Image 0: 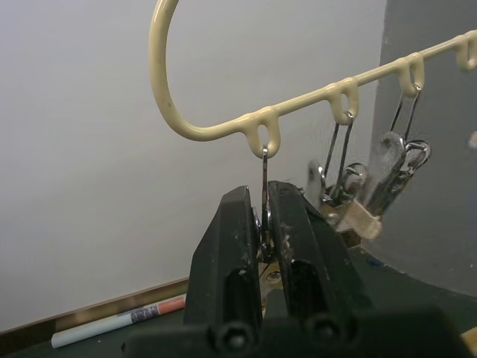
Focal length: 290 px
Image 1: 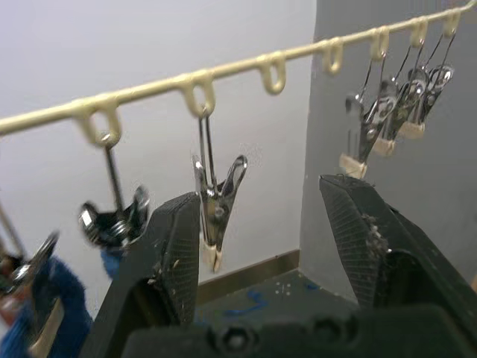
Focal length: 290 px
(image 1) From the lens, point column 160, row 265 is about 6.8 centimetres away.
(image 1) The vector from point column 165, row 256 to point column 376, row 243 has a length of 4.9 centimetres.
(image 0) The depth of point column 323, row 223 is 8.0 centimetres.
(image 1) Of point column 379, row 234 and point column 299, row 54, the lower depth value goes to point column 379, row 234.
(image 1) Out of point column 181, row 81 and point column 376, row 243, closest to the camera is point column 376, row 243.
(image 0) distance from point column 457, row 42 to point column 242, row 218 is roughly 19.1 centimetres
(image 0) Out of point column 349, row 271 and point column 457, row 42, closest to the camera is point column 349, row 271.
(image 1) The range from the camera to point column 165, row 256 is 7.0 centimetres.
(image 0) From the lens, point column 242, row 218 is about 8.2 centimetres away.
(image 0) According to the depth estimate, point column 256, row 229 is 8.9 centimetres from the camera.
